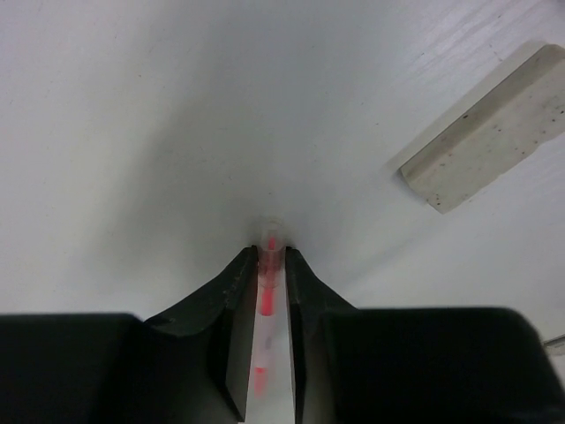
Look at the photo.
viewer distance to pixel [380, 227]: 13.8 centimeters.
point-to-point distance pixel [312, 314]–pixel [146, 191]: 8.5 centimeters.
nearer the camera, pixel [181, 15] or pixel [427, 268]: Pixel [181, 15].
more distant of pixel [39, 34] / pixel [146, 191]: Pixel [146, 191].
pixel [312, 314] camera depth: 7.7 centimeters.
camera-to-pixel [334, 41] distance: 9.7 centimeters.
